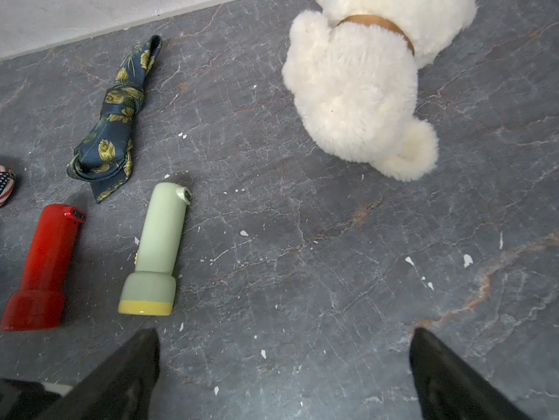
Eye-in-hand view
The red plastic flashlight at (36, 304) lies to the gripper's left.
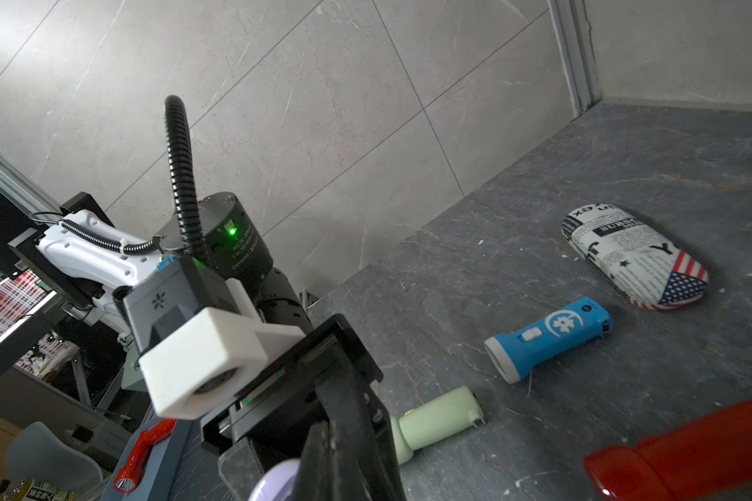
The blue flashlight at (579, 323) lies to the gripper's right.
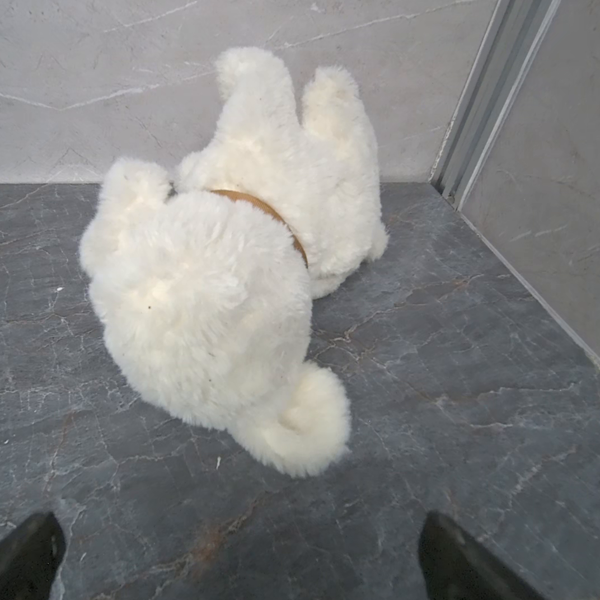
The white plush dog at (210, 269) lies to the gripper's left.
